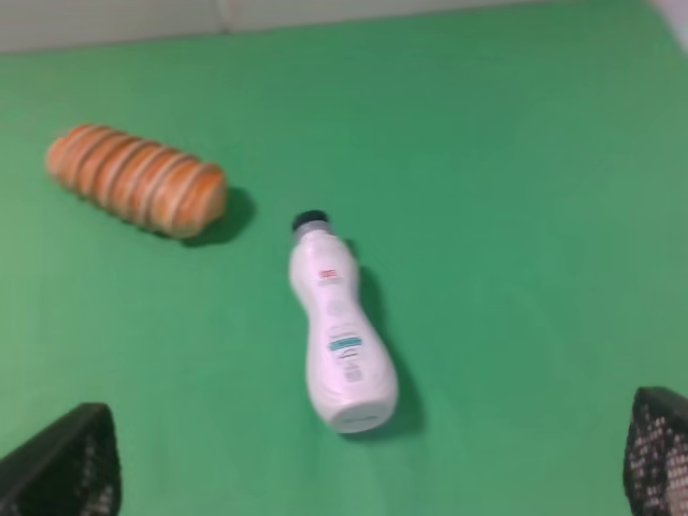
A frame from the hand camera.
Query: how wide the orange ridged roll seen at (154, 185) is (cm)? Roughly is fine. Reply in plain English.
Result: Edge to edge, the orange ridged roll seen at (154, 185) spans 6 centimeters.
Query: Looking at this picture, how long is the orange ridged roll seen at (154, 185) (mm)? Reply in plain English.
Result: Measured along its longest side, the orange ridged roll seen at (154, 185) is about 138 millimeters.
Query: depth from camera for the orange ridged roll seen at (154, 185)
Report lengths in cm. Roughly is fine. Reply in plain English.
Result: The distance from the camera to the orange ridged roll seen at (154, 185) is 44 centimeters.
